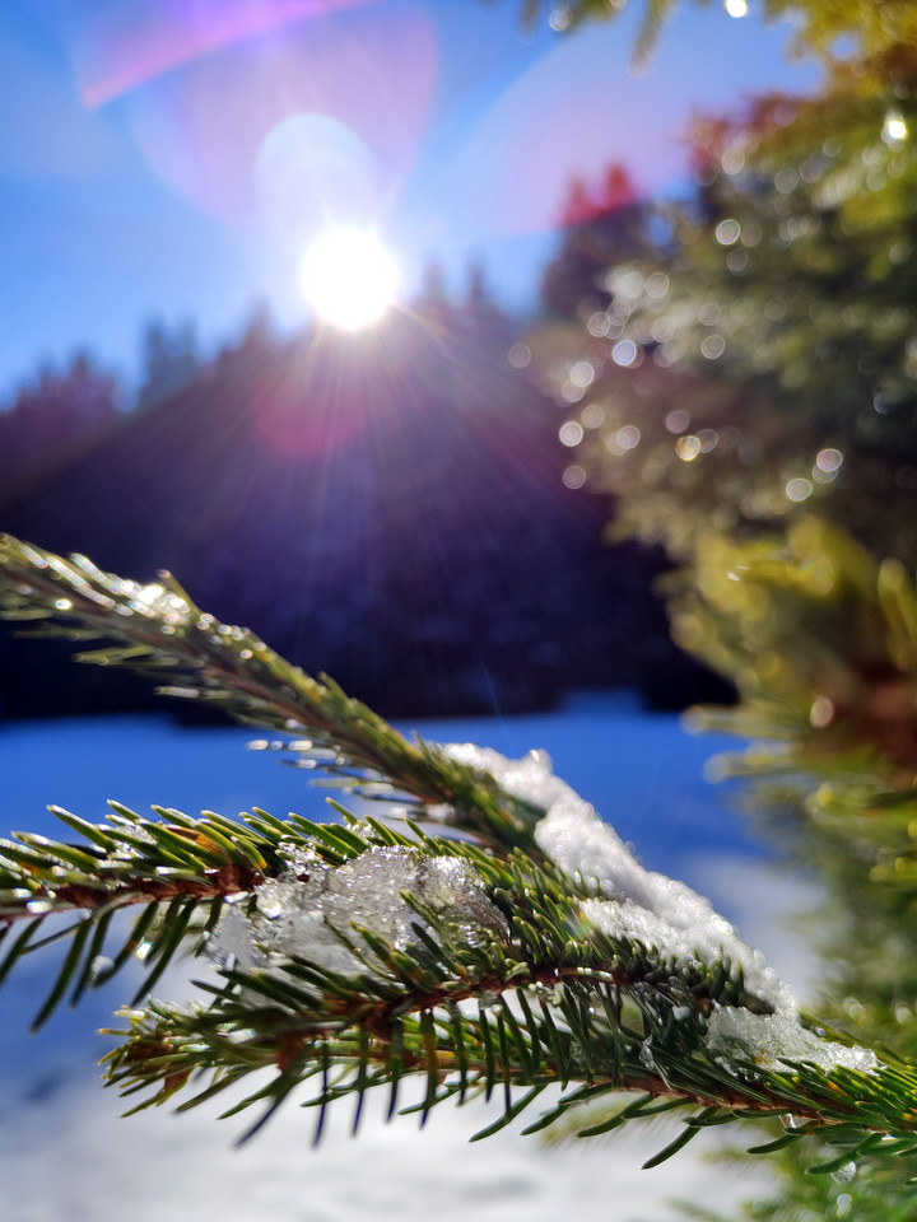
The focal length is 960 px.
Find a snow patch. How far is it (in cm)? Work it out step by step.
Pixel: (662, 915)
Endpoints: (464, 744), (873, 1068)
Size in pixels = sqrt((873 - 464)**2 + (1068 - 744)**2) = 522 px
Physical size ~ 9.5 cm
Depth = focal length * physical size / size in pixels = 960 * 9.5 / 522 = 17.5 cm
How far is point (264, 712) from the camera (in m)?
0.216
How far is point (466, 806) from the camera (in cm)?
21.3
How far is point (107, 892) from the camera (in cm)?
12.6
